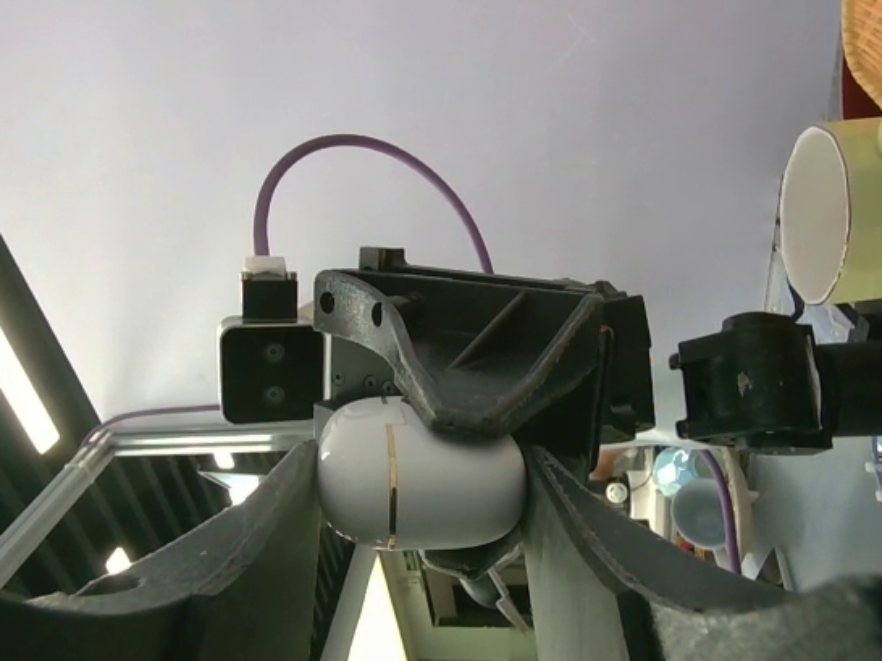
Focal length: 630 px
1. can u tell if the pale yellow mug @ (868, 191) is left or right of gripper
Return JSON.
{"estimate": "right"}
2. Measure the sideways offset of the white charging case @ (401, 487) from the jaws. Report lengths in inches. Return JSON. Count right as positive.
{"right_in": -0.2}
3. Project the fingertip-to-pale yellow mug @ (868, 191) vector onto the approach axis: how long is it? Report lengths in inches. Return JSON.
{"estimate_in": 5.5}
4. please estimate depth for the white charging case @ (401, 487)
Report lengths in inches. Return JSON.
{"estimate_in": 4.9}
